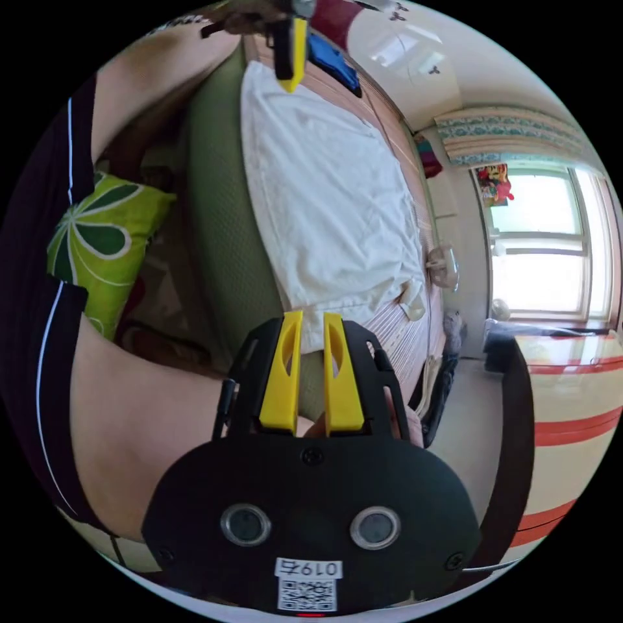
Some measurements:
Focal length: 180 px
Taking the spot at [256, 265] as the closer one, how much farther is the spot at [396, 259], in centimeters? 22.2
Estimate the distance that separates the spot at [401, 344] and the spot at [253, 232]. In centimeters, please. 48.0
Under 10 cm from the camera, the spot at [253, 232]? Nope
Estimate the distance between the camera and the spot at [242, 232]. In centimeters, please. 21.5
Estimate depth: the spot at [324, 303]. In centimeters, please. 24.6
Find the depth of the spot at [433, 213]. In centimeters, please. 133.8
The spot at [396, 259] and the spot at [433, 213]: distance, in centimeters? 151.7
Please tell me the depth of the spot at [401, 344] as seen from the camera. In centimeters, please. 49.7
